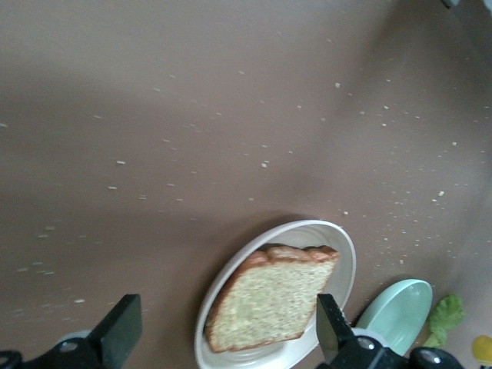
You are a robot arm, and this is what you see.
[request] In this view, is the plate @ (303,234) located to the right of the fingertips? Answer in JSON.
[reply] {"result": true}
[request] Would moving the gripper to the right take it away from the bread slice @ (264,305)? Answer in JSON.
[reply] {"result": false}
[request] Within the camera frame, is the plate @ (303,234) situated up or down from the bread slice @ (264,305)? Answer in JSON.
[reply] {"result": "up"}
